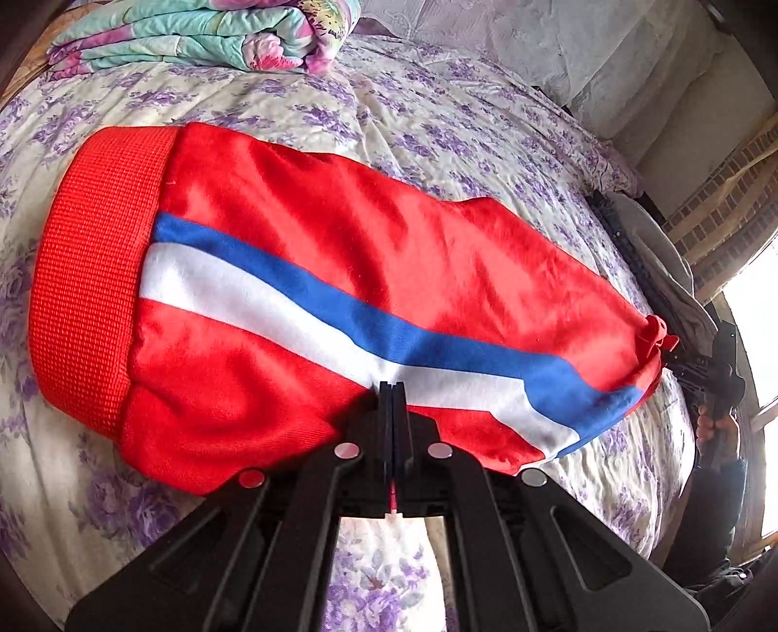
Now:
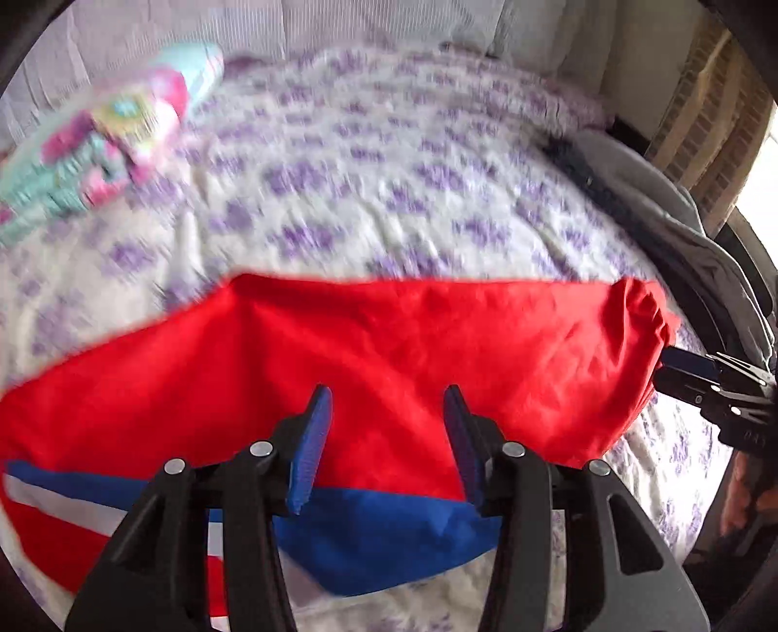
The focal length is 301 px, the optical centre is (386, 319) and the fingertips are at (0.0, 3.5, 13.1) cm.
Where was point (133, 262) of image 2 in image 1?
[334, 126]
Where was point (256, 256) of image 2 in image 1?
[445, 180]
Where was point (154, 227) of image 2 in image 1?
[344, 112]
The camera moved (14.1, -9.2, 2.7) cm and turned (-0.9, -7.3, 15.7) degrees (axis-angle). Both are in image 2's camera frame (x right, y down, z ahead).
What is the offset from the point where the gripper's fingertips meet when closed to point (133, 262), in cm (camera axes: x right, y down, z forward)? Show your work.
Match in image 1: (334, 126)
Lens distortion: too large to triangulate
Depth by eye ~ 16.5 cm
Right of the camera ~ -19.4 cm
Down from the camera ~ -4.3 cm
Offset = (right, down, depth) - fingertips = (-19.4, -4.3, 16.5) - (0.0, 3.5, 13.1) = (-19.4, -7.8, 3.4) cm
Between the fingers? no
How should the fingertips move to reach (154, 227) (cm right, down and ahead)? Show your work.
Match in image 1: (344, 112)
Lens distortion: too large to triangulate
Depth by eye ~ 19.0 cm
Right of the camera ~ -19.9 cm
Down from the camera ~ -7.9 cm
Offset = (right, down, depth) - fingertips = (-19.9, -7.9, 19.0) - (0.0, 3.5, 13.1) = (-19.9, -11.4, 5.9) cm
Between the fingers? no
